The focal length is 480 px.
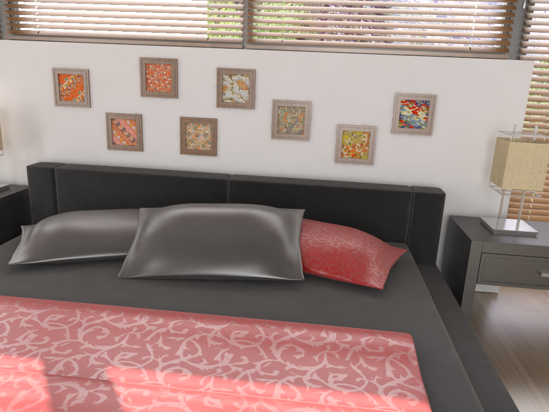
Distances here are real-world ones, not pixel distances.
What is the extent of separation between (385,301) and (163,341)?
81cm

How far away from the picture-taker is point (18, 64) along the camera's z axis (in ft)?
8.37

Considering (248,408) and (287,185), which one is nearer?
(248,408)

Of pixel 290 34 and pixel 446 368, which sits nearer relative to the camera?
pixel 446 368

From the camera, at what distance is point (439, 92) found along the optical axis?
2.35m

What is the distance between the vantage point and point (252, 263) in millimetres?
1801

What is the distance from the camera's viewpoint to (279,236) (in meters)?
1.88

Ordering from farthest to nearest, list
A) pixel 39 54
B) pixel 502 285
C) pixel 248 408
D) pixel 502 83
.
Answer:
pixel 39 54 > pixel 502 83 > pixel 502 285 > pixel 248 408

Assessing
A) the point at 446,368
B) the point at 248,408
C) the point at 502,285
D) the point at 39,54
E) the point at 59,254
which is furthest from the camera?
the point at 39,54

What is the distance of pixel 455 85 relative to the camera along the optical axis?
2.33m

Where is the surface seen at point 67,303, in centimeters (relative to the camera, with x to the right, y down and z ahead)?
(-67, 32, 154)

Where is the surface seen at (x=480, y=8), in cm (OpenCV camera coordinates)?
(107, -103, 247)

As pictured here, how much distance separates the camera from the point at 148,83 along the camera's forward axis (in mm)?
2497

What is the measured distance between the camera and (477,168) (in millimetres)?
2424

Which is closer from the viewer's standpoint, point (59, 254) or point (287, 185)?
point (59, 254)

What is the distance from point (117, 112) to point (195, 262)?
1173mm

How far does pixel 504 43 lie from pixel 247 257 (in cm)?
183

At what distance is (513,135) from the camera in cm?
208

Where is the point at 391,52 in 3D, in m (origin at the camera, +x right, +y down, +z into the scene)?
(0.63, -0.83, 2.57)

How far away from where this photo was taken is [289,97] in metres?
2.44

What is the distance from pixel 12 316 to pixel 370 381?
1.07 m

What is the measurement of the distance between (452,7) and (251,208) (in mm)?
1563

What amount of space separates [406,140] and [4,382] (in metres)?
2.00
